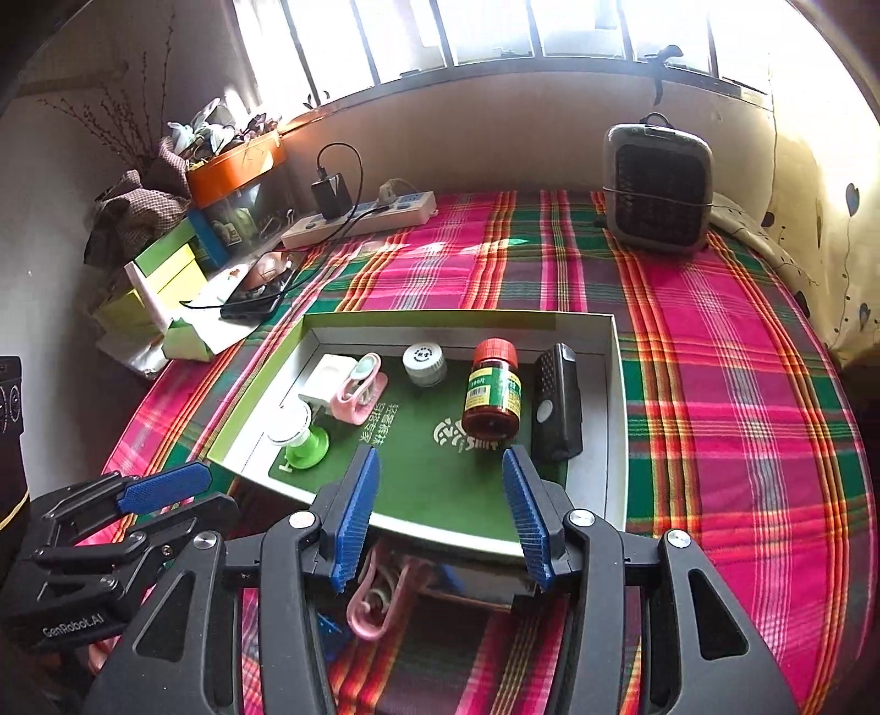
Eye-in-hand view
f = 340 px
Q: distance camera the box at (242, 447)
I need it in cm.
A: 21.3 cm, roughly.
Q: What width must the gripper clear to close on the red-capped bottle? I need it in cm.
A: Just about 3.0 cm.
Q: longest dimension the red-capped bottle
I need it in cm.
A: It's 6.1 cm long.
